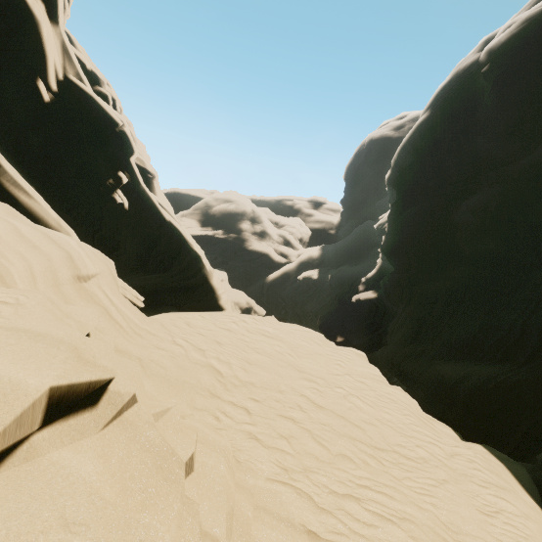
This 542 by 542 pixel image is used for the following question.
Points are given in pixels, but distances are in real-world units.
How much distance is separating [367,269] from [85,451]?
5141 centimetres

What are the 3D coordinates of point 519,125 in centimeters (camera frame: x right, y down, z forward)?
(1741, -1023, 2236)

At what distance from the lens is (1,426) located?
1649mm

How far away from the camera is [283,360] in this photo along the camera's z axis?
31.2 ft

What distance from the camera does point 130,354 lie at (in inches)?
258

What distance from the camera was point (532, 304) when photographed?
19562 millimetres

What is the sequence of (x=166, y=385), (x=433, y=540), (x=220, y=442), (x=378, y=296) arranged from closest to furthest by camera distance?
(x=220, y=442)
(x=433, y=540)
(x=166, y=385)
(x=378, y=296)

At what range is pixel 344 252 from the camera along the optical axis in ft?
205

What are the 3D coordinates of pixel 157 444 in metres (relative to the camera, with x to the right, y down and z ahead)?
(-0.93, 1.41, 2.57)

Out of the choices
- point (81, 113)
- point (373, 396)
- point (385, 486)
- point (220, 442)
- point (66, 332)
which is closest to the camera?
point (66, 332)

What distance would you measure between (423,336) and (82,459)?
2868 centimetres

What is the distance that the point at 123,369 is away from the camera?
3.19m

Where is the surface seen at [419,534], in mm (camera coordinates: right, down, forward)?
(2072, 3696, 4631)

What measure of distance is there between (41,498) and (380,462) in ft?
21.1

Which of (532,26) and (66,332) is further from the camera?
(532,26)

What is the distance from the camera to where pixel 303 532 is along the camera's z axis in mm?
3992

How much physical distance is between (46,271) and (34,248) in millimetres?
615

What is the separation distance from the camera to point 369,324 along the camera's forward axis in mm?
42684

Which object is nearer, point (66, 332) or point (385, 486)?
point (66, 332)

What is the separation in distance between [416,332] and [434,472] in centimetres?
2292

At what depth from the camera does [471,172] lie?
1077 inches

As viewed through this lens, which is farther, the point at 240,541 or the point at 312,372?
the point at 312,372

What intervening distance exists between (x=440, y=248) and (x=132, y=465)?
30830 millimetres
